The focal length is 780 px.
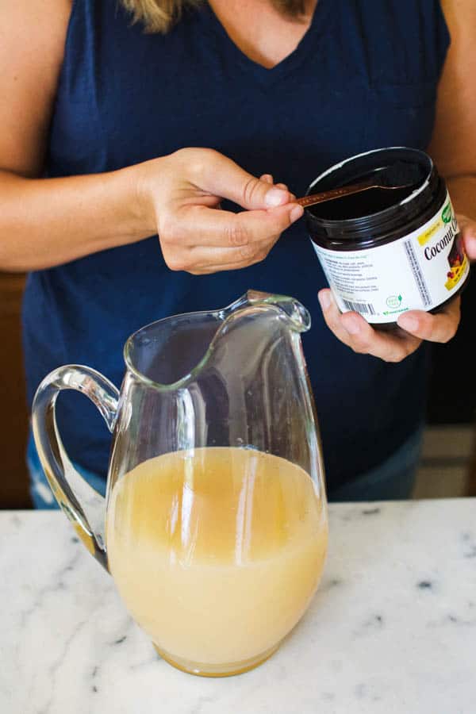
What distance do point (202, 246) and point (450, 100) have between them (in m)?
0.40

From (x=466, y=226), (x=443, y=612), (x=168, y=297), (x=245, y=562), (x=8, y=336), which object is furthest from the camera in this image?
(x=8, y=336)

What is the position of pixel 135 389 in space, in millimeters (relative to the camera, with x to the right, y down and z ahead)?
(-65, 20, 497)

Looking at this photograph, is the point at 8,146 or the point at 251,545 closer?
the point at 251,545

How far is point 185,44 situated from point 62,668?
550mm

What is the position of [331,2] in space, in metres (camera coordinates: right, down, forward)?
(0.09, -0.35, 0.76)

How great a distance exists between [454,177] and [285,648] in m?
0.60

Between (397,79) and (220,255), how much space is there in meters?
0.31

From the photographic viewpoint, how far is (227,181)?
59 cm

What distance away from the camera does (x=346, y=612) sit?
58 cm

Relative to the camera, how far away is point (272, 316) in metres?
0.51

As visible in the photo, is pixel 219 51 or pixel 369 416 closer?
pixel 219 51

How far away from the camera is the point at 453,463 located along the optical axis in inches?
69.8

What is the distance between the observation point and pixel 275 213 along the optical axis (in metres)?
0.58

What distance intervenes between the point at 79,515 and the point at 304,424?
17cm

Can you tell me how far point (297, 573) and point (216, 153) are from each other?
32 cm

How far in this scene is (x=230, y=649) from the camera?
502 millimetres

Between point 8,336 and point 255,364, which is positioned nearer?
point 255,364

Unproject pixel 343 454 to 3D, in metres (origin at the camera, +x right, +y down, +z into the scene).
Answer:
(0.12, 0.11, 0.91)

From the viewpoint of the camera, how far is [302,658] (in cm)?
54

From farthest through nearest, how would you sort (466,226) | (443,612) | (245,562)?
(466,226), (443,612), (245,562)

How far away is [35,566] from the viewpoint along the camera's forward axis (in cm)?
63

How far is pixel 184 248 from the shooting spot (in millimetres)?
625
